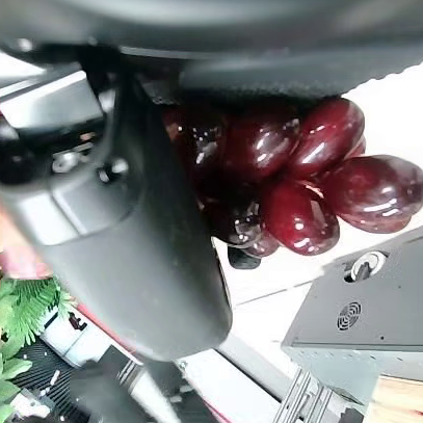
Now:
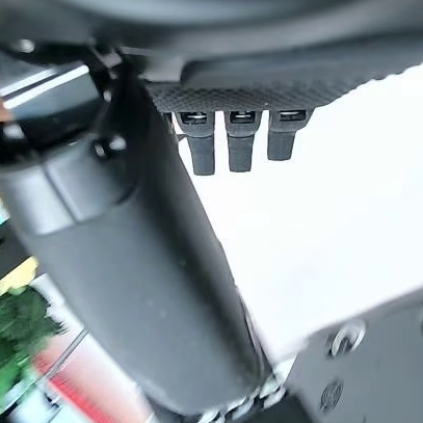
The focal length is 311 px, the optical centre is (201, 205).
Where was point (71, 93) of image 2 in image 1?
moved
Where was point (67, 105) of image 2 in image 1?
moved
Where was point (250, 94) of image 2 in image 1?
on the gripper
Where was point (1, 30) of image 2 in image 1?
on the gripper
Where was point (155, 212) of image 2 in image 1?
on the gripper
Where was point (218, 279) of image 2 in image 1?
on the gripper
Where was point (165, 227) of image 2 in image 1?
on the gripper
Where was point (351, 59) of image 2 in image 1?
on the gripper
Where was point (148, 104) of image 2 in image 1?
on the gripper
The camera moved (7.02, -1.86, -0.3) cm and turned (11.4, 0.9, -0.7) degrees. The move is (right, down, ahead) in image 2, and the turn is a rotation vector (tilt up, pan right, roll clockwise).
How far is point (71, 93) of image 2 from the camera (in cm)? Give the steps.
Same point in image 1: it moved, so can't triangulate
Estimated depth ≈ 5.3 cm
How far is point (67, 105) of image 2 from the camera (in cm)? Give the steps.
Same point in image 1: it moved, so can't triangulate
Estimated depth ≈ 5.4 cm
